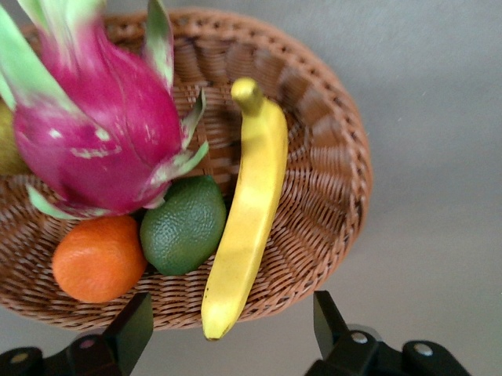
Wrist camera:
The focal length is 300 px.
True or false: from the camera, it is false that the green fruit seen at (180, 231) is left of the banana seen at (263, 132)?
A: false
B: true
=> A: false
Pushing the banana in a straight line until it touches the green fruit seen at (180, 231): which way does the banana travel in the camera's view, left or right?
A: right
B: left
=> B: left
